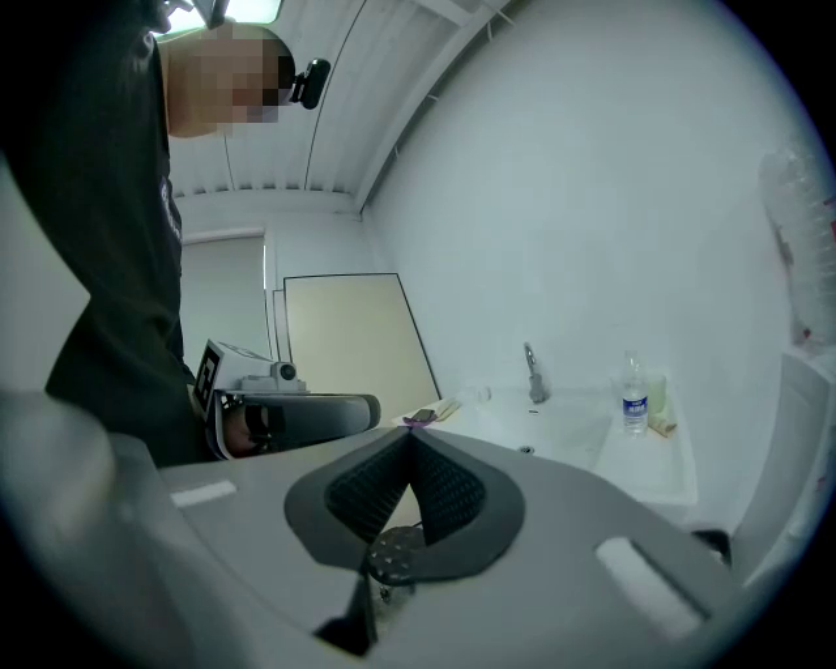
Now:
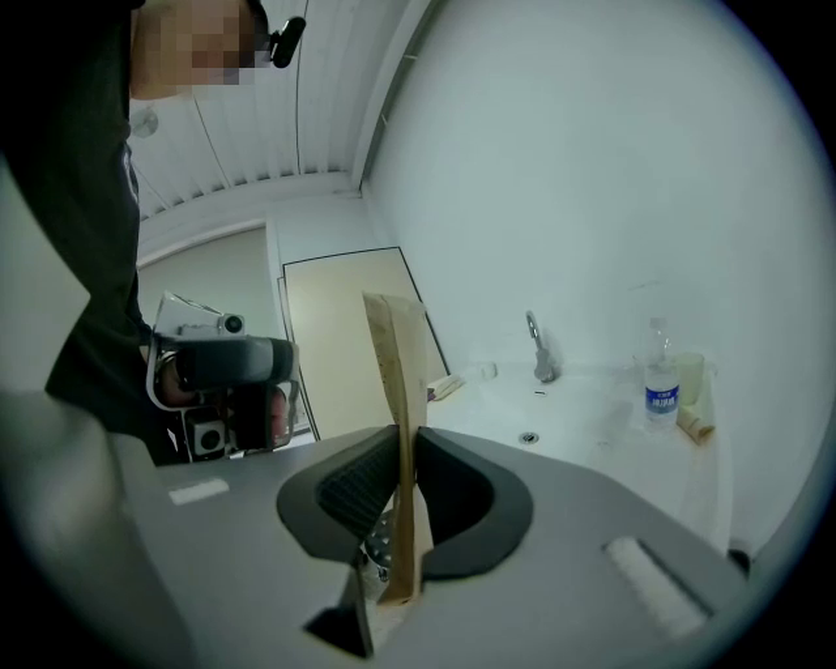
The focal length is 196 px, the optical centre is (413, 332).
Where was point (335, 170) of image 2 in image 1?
[339, 191]
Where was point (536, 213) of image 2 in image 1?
[534, 261]
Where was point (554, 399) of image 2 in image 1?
[546, 416]
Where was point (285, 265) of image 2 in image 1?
[286, 279]
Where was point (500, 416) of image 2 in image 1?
[498, 433]
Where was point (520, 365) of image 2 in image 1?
[513, 388]
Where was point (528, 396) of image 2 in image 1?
[522, 415]
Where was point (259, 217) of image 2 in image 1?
[258, 225]
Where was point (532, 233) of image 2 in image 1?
[529, 277]
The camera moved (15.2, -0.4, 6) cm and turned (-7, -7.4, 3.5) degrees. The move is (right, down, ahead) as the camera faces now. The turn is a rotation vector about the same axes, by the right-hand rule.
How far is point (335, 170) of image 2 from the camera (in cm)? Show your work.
Match in image 1: (339, 191)
Lens distortion: too large to triangulate
Depth by eye: about 169.6 cm
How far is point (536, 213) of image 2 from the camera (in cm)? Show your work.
Match in image 1: (534, 261)
Lens distortion: too large to triangulate
Depth by eye: about 56.6 cm
